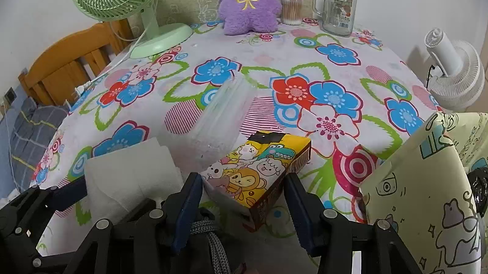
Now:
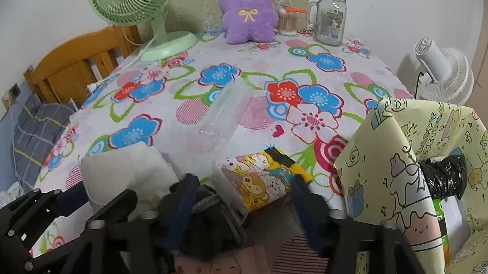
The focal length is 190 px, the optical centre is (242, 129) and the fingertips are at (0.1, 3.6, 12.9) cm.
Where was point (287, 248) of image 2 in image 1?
out of view
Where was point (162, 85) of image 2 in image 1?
[151, 85]
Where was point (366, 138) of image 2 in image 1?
[410, 166]
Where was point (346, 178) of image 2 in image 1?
[374, 208]
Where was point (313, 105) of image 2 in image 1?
[329, 107]
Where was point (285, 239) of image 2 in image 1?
out of view
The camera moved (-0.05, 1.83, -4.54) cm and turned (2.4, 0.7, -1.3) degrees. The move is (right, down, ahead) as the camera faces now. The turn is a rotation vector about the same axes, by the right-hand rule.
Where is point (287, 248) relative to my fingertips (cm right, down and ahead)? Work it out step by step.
In image 1: out of view, so can't triangulate
Estimated depth: about 13.2 cm
Right of the camera: about 3.7 cm
Down from the camera: about 9.9 cm
Offset = (right, down, depth) - fingertips = (3.7, 9.9, 13.2) - (0.1, 3.6, 12.9) = (3.6, 6.3, 0.3) cm
Between the fingers? no
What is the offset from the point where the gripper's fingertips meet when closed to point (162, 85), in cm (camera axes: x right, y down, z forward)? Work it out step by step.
In image 1: (151, 85)
Lens distortion: too large to triangulate
Estimated depth: about 31.9 cm
Right of the camera: about -14.8 cm
Down from the camera: about -8.1 cm
Offset = (right, down, depth) - fingertips = (-14.8, -8.1, 31.9) - (0.1, 3.6, 12.9) = (-14.9, -11.7, 19.0) cm
Between the fingers? no
